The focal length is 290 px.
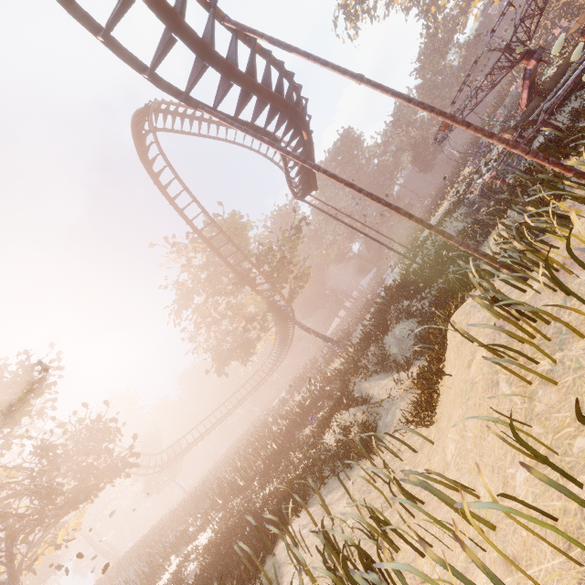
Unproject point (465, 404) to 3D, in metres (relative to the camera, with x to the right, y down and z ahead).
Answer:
(3.06, 1.98, 5.16)

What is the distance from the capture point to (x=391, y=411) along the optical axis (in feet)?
31.9

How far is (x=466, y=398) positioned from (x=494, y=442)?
1167 mm

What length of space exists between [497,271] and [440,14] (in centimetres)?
6667

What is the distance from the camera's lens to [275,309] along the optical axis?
26.7 meters

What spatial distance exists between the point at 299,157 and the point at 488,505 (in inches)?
294

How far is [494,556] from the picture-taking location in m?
3.19

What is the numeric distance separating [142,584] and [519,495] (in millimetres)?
24817

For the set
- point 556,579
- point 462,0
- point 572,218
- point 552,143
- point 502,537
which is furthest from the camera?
point 462,0

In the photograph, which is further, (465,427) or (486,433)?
(465,427)

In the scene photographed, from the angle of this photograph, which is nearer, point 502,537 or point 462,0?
point 502,537

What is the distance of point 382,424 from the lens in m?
9.66

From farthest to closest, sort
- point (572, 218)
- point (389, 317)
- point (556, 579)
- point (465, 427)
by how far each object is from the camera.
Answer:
point (389, 317), point (465, 427), point (572, 218), point (556, 579)

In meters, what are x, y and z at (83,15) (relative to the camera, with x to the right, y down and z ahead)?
(-4.11, -5.45, 5.76)

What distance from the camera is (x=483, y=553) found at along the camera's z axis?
341 cm

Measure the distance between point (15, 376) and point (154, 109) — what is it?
20100mm

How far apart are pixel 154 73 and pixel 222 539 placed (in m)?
16.9

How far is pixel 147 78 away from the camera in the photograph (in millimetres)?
6973

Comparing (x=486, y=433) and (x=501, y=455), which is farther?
(x=486, y=433)

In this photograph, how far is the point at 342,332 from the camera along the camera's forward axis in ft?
125

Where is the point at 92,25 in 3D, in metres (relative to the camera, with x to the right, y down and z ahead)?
(-4.04, -5.40, 5.91)

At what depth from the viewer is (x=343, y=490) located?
814cm

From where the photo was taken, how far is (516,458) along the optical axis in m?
3.49
